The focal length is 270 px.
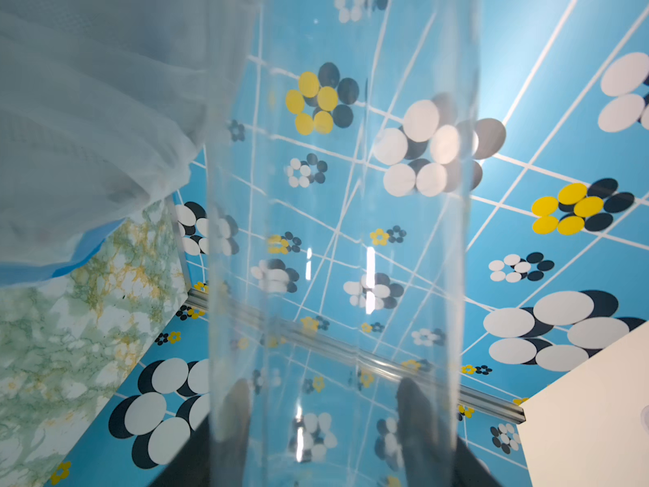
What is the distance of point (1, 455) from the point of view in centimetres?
37.3

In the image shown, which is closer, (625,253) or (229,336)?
(229,336)

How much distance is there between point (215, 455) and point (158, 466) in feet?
2.257

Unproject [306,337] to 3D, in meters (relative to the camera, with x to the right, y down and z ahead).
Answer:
(-0.005, 0.024, 0.075)

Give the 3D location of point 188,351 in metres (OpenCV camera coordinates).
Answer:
(-0.366, 0.270, 0.720)

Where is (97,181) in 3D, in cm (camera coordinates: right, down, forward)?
(-10.4, -2.7, 12.0)

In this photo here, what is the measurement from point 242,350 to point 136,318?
65.7 cm

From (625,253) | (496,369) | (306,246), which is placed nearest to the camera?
(306,246)

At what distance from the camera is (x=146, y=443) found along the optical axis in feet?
1.874

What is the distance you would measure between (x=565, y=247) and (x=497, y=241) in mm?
98

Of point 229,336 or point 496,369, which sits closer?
point 229,336

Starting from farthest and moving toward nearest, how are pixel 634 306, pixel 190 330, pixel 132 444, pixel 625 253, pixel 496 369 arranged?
1. pixel 190 330
2. pixel 496 369
3. pixel 132 444
4. pixel 634 306
5. pixel 625 253

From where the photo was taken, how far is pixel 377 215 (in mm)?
94

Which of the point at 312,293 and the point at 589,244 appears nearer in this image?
the point at 312,293

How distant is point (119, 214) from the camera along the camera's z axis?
118 mm

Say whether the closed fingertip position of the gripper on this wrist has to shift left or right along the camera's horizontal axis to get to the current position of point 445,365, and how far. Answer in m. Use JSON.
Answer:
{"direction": "right", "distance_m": 0.053}

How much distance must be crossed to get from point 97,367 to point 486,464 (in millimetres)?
855

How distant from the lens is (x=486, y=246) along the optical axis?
1.590 ft

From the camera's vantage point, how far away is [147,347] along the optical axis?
0.648m

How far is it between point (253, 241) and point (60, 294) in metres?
0.478

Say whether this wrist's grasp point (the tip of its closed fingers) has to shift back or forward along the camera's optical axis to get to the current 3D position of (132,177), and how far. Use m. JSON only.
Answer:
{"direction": "forward", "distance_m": 0.031}

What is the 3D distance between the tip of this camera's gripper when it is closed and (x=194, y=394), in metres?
0.702

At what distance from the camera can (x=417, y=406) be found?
0.078m

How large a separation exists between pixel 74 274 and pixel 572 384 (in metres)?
0.967

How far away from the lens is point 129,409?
602 mm

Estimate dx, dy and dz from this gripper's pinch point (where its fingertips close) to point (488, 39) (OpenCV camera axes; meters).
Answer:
(0.195, -0.272, 0.225)

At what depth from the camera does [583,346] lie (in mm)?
572
